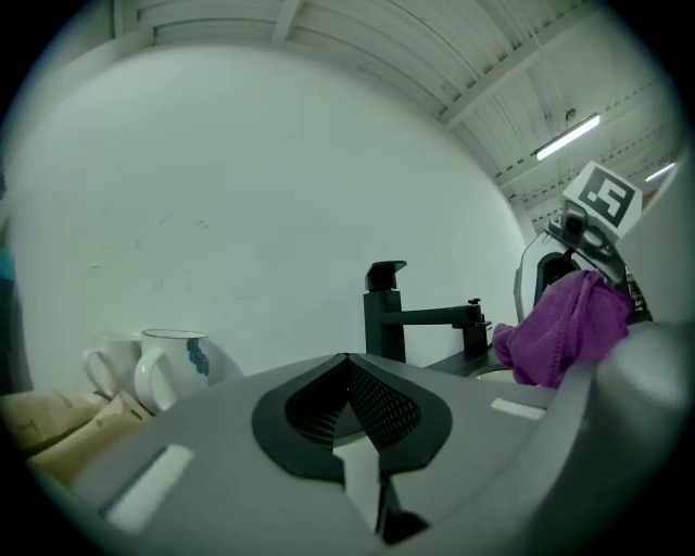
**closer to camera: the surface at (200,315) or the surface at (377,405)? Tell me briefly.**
That's the surface at (377,405).

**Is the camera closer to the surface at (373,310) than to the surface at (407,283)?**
Yes.

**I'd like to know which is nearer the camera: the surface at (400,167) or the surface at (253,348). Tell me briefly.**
That's the surface at (253,348).

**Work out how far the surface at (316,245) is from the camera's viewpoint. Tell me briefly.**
0.274 m.

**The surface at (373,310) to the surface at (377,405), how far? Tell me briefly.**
Approximately 0.159 m.

